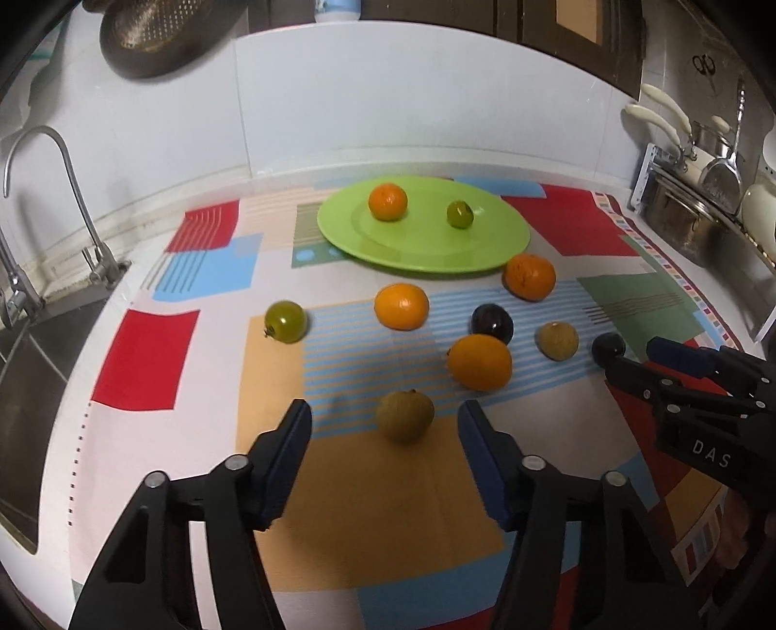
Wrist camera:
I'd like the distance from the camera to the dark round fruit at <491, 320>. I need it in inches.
6.8 in
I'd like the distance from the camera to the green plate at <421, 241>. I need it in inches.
10.8 in
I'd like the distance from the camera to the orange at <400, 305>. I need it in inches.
7.3 in
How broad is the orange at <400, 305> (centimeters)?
3.5 cm
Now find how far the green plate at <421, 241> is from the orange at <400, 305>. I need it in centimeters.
11.5 cm
